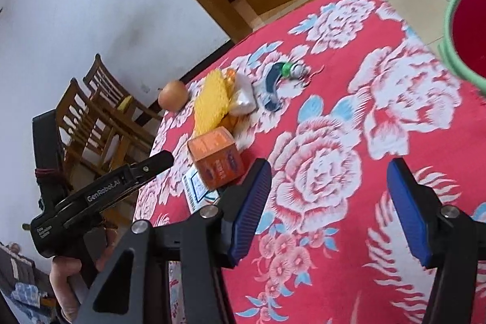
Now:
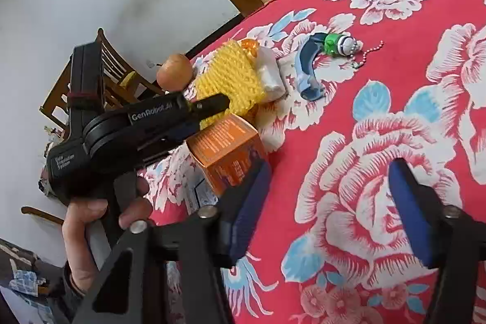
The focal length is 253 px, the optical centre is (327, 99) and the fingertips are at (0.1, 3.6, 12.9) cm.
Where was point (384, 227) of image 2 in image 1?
[311, 190]
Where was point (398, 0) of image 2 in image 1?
[340, 32]
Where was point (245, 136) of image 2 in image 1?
[226, 144]
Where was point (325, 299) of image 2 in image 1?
[274, 244]
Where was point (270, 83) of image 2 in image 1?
[244, 101]
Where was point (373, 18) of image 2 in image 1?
[320, 48]
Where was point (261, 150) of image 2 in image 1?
[236, 154]
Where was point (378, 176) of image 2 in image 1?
[310, 158]
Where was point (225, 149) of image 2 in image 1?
[211, 150]
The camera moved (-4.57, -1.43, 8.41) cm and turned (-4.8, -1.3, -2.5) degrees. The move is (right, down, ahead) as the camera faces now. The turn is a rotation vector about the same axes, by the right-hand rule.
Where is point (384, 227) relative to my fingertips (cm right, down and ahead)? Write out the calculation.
In image 1: (311, 190)
Lens distortion: too large to triangulate
Depth by eye ~ 13.3 cm
Right of the camera ~ 3.4 cm
Down from the camera ~ 7.6 cm
From the fingertips = (right, down, depth) - fingertips = (3.4, 7.6, 13.3) - (0.1, 3.6, 12.9) = (3.3, 4.0, 0.4) cm
Between the fingers? no
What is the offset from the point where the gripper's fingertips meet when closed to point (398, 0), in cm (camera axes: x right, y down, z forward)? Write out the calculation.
In image 1: (340, 32)
Lens distortion: too large to triangulate
Depth by eye ~ 25.0 cm
Right of the camera ~ 7.6 cm
Down from the camera ~ -10.6 cm
From the fingertips = (right, down, depth) - fingertips = (7.6, -10.6, 25.0) - (0.1, 3.6, 12.9) = (7.5, -14.2, 12.1) cm
Between the fingers? no
